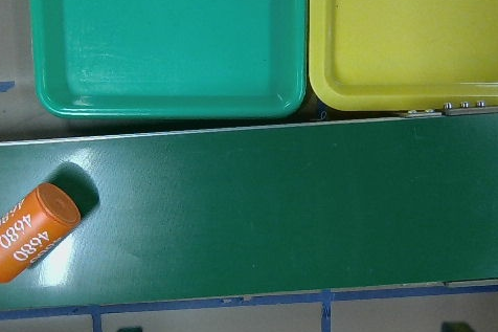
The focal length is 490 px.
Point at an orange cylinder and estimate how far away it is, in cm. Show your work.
Position in the image: (45, 215)
Edges: (6, 213), (43, 254)
Size in pixels = √((43 − 6)² + (254 − 213)²) = 55 px
True size ≈ 4.6 cm
Distance from the camera = focal length × true size ÷ size in pixels = 490 × 4.6 ÷ 55 = 41.0 cm
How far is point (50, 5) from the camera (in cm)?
45.1
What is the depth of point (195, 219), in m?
0.43
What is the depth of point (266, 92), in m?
0.48
